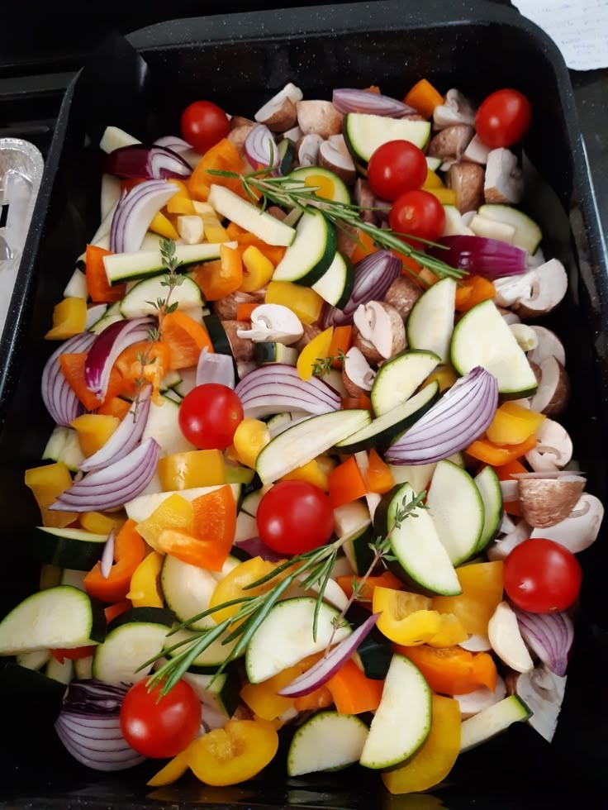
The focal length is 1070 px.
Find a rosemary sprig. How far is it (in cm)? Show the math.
Position in the image: (334, 214)
Edge pixels: (207, 169), (465, 273)
Size in pixels = sqrt((465 - 207)**2 + (273 - 169)**2) = 278 px
True size ~ 12.3 cm
Distance = focal length * true size / size in pixels = 1070 * 12.3 / 278 = 47.3 cm
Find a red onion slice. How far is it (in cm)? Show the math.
Position in the image: (112, 482)
Edge pixels: (56, 511), (159, 453)
Size in pixels = sqrt((159 - 56)**2 + (511 - 453)**2) = 118 px
True size ~ 4.8 cm
Distance = focal length * true size / size in pixels = 1070 * 4.8 / 118 = 43.5 cm
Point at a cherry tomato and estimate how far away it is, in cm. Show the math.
Position in the image: (160, 719)
Edge pixels: (121, 725), (200, 713)
Size in pixels = sqrt((200 - 121)**2 + (725 - 713)**2) = 80 px
True size ~ 2.9 cm
Distance = focal length * true size / size in pixels = 1070 * 2.9 / 80 = 38.8 cm
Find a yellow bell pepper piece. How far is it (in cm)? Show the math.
Position in the image: (430, 751)
Edge pixels: (405, 793), (458, 706)
Size in pixels = sqrt((458 - 405)**2 + (793 - 706)**2) = 102 px
True size ~ 3.7 cm
Distance = focal length * true size / size in pixels = 1070 * 3.7 / 102 = 38.8 cm
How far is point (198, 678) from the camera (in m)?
0.41
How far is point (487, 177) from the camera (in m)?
0.51
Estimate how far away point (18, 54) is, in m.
0.62
